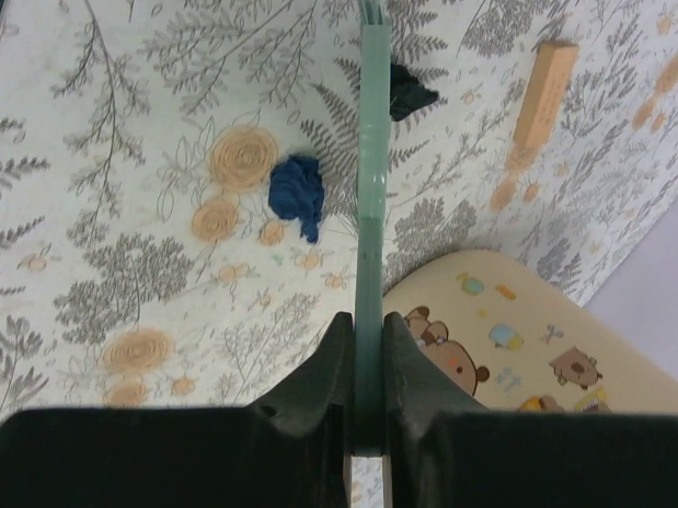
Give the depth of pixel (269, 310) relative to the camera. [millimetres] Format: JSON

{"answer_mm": 350}

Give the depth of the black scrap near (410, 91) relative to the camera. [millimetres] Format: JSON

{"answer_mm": 281}

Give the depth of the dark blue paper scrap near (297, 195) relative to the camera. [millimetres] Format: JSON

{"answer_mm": 284}

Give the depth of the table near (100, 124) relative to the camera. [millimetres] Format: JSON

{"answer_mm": 222}

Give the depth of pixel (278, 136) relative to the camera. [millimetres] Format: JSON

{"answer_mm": 268}

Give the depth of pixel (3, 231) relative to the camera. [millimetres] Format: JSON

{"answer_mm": 230}

